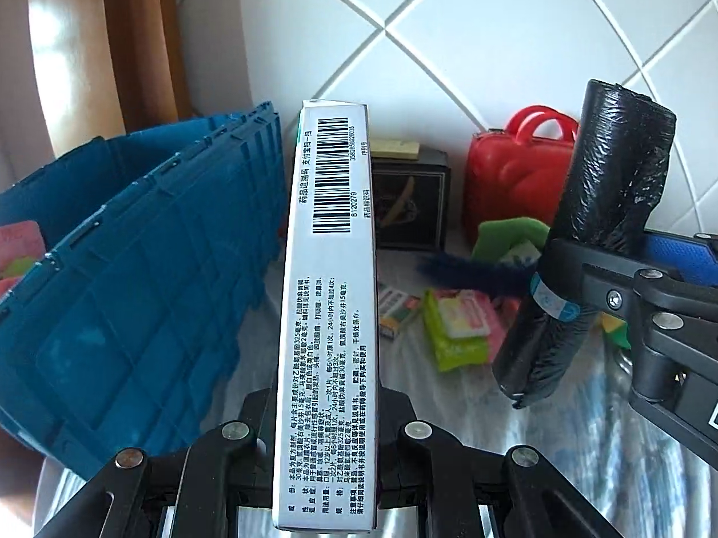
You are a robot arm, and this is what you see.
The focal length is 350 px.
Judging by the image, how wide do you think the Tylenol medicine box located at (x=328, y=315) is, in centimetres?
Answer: 2.1 centimeters
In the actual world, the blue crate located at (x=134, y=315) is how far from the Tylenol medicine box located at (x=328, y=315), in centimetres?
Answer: 19.1 centimeters
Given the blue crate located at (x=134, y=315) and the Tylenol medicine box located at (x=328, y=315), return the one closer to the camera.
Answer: the Tylenol medicine box
